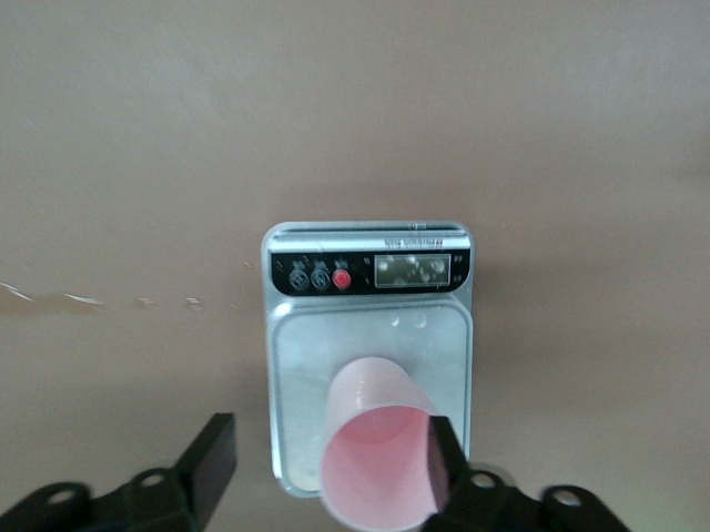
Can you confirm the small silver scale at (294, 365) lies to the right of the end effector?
no
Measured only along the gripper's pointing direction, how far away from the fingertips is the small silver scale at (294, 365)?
Projected onto the approach axis, the distance from the fingertips to the small silver scale at (294, 365) comes to 13.4 cm.
